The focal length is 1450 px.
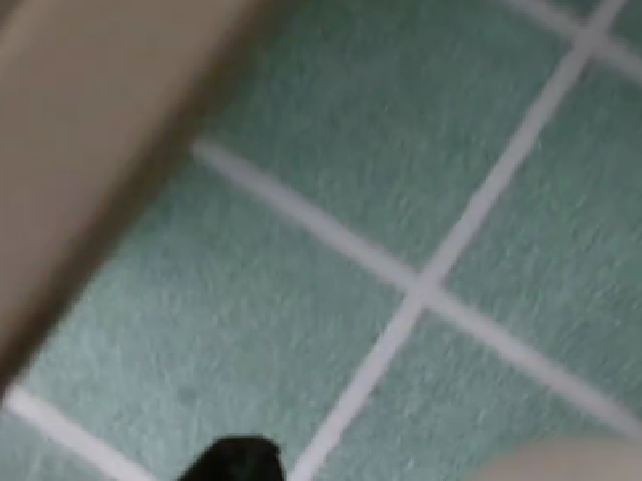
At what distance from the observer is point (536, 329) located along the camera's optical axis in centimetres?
13.9

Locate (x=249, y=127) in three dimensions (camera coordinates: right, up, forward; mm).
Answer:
(-7, 11, 148)

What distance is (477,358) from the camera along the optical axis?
141 millimetres

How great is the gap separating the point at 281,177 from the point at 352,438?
0.027 m

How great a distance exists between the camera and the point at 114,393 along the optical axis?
0.150 metres

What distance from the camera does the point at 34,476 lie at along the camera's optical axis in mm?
152

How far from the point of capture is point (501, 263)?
0.141m

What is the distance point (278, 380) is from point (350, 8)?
3.8 centimetres

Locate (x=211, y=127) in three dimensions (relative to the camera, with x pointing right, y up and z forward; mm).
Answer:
(-11, 11, 149)

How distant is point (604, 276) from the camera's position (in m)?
0.138

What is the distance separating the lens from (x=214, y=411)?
0.484 ft

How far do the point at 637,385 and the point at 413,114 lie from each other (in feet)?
0.113

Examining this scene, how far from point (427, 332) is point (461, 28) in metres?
0.030

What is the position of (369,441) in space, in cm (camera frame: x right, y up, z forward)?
(0.5, -2.0, 14.3)

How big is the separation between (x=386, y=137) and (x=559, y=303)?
0.024m

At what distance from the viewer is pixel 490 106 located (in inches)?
5.59

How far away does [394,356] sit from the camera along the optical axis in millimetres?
143
